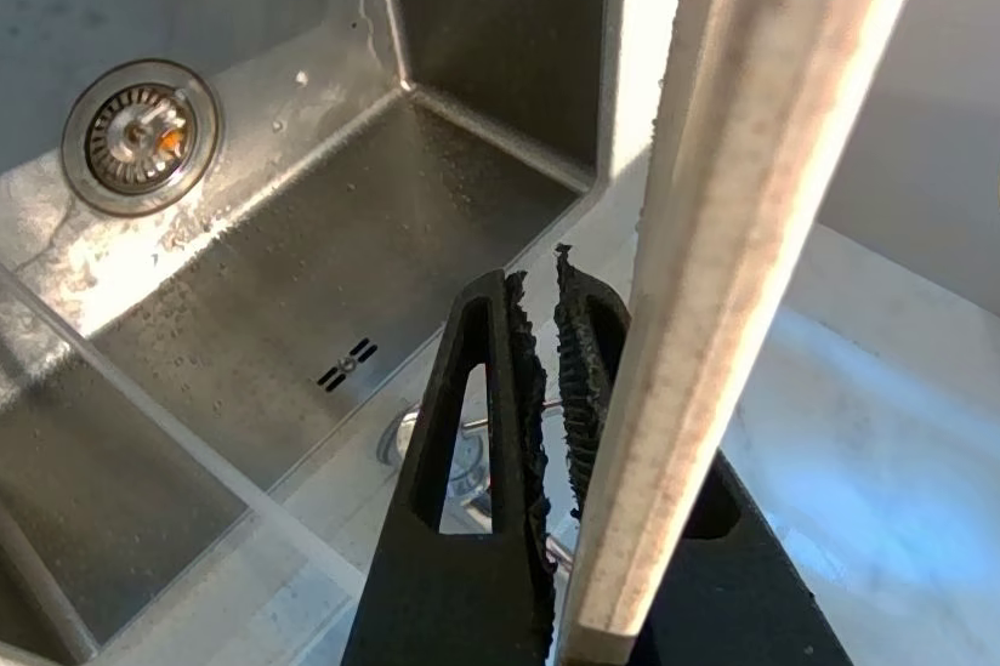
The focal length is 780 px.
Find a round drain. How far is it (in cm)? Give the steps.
Location: (142, 129)
Endpoints: (81, 196), (199, 79)
Apparent size = sqrt((199 - 81)^2 + (196 - 79)^2) = 166 px
Actual size: about 11.5 cm
Depth = focal length * actual size / apparent size = 780 * 11.5 / 166 = 54.0 cm
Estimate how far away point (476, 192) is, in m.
0.652
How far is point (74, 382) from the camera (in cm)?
56.9
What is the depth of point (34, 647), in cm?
43.6
